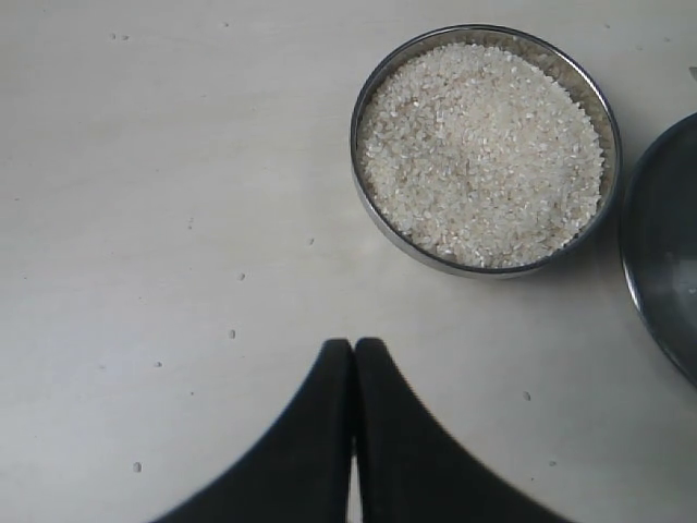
<question>12 centimetres forward along the gripper axis — would that still leave it short of the bowl @ (x=534, y=49)? True or false?</question>
<answer>True.</answer>
<question>Left or right of the claw is the bowl @ (x=534, y=49)?</question>
<answer>Right.</answer>
